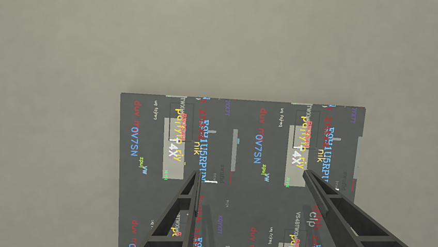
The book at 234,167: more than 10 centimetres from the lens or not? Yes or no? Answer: Yes.
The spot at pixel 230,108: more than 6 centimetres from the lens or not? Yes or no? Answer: Yes.
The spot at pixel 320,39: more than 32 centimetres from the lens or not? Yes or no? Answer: No.
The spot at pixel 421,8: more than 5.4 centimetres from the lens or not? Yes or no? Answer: Yes.
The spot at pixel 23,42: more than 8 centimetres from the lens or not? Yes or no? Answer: Yes.
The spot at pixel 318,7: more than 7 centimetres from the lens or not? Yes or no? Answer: Yes.
